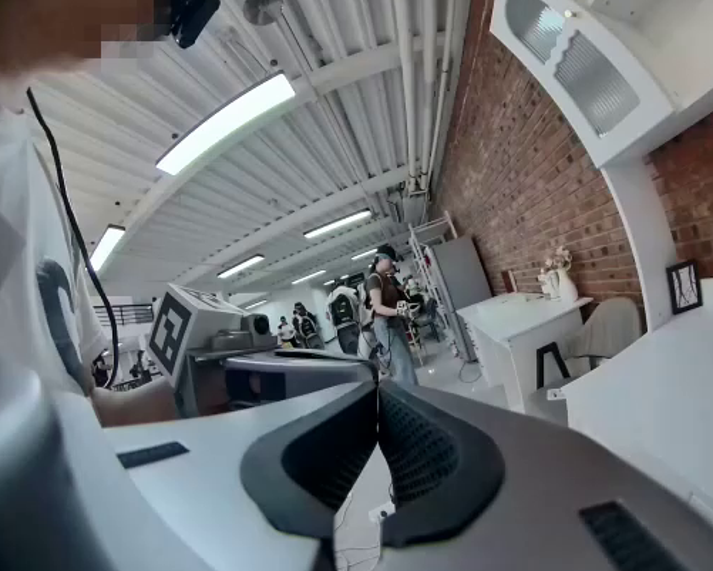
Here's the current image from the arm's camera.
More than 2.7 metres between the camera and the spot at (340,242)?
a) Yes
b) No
a) Yes
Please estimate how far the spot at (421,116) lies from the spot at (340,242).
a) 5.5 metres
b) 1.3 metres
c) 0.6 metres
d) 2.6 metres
d) 2.6 metres
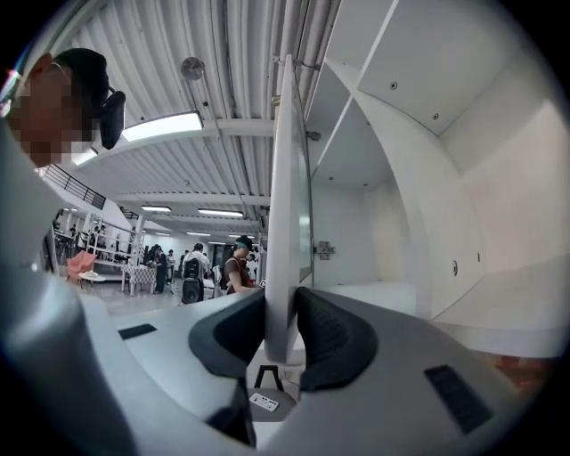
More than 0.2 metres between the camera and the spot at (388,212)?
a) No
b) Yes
b) Yes
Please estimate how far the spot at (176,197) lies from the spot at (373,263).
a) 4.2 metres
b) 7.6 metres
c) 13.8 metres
a) 4.2 metres
